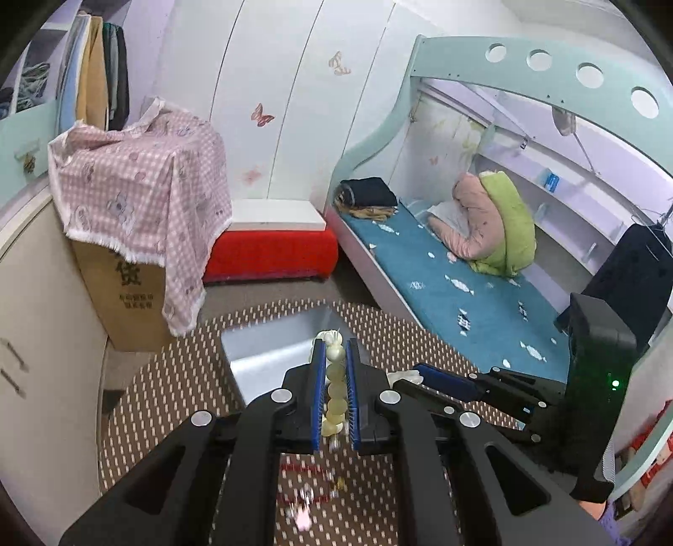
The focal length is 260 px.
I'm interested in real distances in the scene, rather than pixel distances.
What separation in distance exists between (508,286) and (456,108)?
50.64 inches

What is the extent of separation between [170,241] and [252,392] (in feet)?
1.73

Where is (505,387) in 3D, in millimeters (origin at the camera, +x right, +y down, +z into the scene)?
(127, 79, 155)

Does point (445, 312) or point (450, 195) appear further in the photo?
point (450, 195)

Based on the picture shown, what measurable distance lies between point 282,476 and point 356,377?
0.21m

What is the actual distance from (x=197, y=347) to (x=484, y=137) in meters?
2.31

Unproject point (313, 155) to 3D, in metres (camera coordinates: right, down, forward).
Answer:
(-0.142, -0.749, 1.406)

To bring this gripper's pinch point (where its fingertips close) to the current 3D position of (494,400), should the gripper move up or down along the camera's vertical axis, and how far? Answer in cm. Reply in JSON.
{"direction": "down", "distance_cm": 5.5}

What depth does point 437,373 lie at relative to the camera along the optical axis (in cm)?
18.3

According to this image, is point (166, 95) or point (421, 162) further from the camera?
point (421, 162)

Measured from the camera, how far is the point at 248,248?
4.083 feet

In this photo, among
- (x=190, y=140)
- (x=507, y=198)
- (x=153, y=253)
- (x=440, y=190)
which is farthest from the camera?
(x=440, y=190)

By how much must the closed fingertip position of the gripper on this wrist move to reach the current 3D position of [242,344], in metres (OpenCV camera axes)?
(-0.110, 0.037, 0.149)

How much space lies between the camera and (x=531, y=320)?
1.11m

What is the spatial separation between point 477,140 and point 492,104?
27.07 inches

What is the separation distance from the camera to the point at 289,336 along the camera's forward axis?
320 mm

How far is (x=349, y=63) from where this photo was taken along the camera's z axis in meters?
1.07

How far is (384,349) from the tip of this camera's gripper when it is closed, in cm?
27.1

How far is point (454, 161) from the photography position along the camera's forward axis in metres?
1.74

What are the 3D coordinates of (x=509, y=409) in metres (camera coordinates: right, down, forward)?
(0.127, 0.095, 0.145)

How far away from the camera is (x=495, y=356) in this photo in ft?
2.75

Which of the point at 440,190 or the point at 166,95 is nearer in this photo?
the point at 166,95

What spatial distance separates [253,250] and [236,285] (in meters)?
0.26

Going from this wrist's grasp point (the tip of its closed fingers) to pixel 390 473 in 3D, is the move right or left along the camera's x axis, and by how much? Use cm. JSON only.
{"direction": "right", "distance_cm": 6.0}

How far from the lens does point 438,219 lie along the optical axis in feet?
5.04

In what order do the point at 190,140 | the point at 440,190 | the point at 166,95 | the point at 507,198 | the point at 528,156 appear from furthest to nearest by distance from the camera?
the point at 440,190 > the point at 528,156 > the point at 507,198 > the point at 166,95 > the point at 190,140

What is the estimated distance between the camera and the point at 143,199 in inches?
20.64
